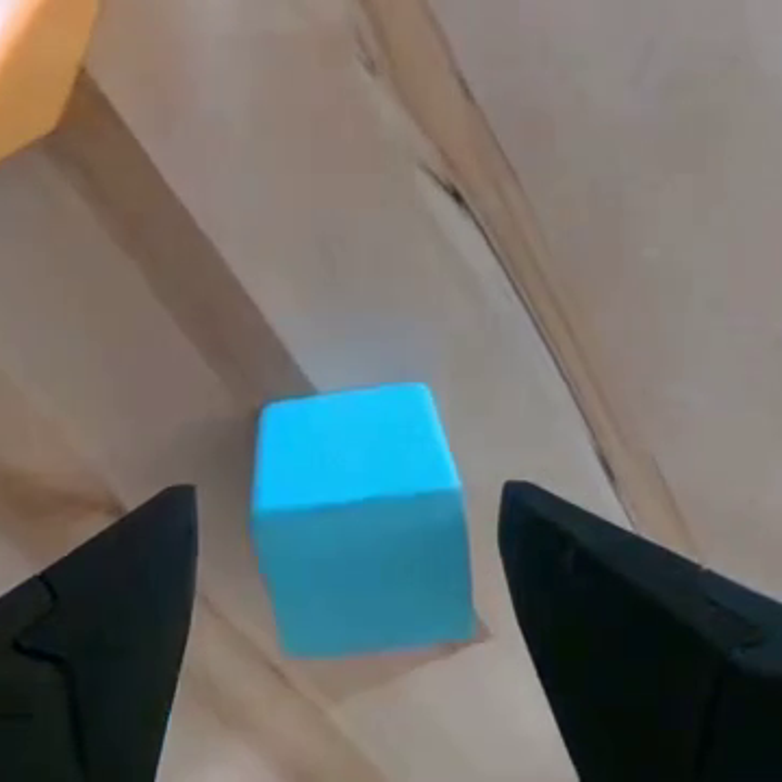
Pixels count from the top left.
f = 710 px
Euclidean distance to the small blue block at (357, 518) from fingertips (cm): 1.3
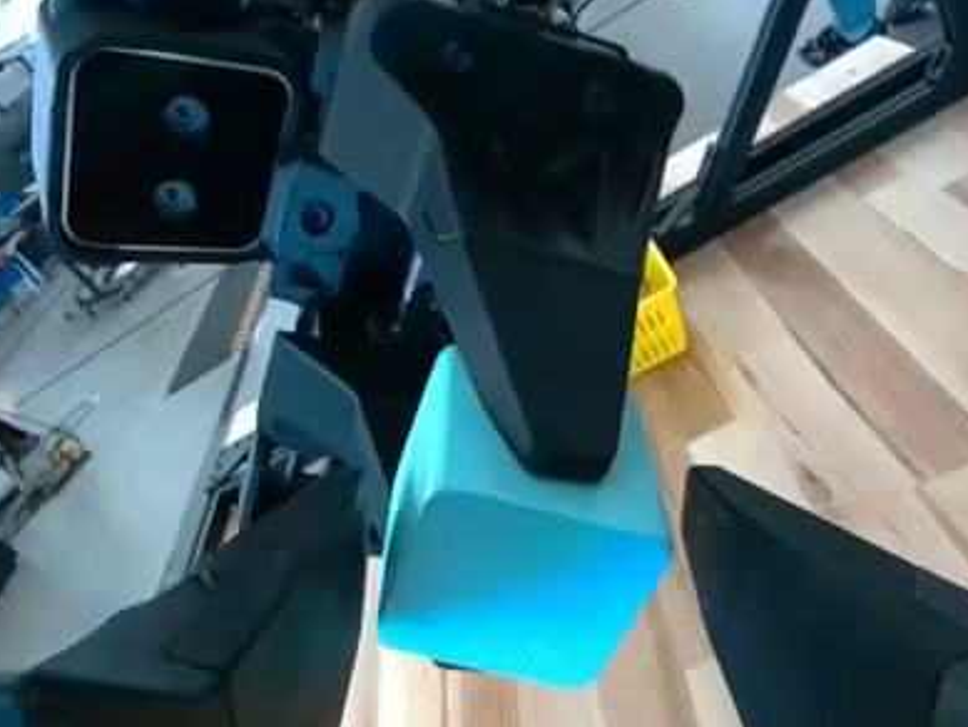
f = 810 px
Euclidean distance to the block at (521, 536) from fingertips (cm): 1.8
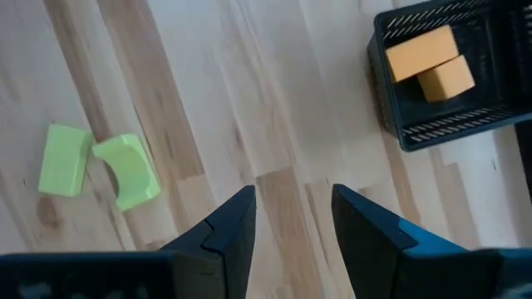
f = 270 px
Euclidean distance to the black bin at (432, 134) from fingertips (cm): 18.4
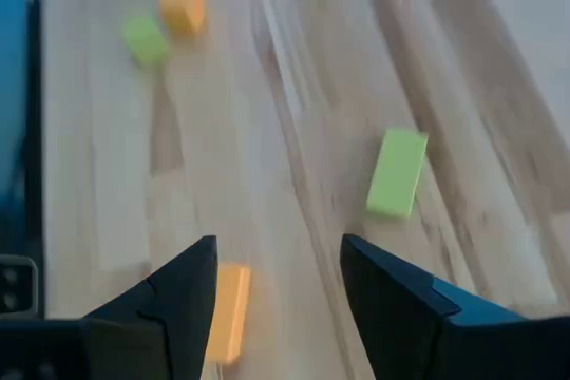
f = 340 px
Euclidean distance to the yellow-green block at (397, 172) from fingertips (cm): 16.2
